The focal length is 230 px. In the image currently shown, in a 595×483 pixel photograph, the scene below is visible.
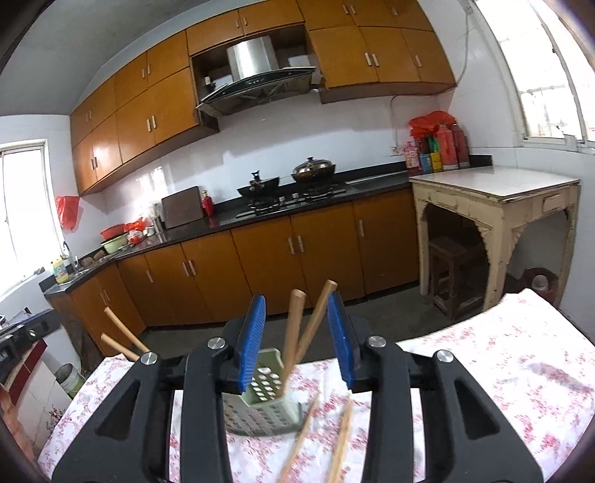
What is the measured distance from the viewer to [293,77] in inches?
47.88

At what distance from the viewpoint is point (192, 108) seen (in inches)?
51.91

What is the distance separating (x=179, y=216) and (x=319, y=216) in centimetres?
129.9

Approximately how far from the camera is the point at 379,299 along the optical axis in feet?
4.969

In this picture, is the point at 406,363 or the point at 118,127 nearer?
the point at 406,363

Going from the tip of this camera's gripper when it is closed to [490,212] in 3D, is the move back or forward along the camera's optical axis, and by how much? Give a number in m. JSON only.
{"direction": "forward", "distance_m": 0.436}

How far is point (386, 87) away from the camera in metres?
1.345

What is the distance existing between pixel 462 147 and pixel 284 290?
1753 mm

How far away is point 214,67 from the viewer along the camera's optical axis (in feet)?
4.844

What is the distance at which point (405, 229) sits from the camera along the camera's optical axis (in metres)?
1.356

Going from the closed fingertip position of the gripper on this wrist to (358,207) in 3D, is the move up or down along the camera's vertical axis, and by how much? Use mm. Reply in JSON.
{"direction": "up", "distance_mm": 237}

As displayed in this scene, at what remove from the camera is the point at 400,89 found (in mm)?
1416

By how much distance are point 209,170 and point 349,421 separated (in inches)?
77.85

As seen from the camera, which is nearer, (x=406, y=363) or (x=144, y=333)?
(x=406, y=363)

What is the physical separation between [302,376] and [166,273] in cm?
147.8

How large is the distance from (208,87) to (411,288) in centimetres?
228.7

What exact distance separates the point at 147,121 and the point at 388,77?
183.8cm

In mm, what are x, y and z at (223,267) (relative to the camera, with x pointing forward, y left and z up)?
(1460, 487, -173)

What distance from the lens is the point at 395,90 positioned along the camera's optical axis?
1430mm

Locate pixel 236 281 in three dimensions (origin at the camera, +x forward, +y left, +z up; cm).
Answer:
(149.3, 41.0, -26.8)

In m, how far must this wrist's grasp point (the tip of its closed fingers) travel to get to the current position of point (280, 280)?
1.378

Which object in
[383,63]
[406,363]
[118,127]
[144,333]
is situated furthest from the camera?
[144,333]

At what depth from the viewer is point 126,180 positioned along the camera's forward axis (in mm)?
1857

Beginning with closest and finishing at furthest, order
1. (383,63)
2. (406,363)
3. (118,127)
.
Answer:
(406,363) → (383,63) → (118,127)

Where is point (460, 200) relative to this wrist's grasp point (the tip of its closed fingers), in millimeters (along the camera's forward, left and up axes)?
(616, -659, 201)

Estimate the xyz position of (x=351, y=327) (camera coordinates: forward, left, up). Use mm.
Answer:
(90, -23, -36)

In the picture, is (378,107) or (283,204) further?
(378,107)
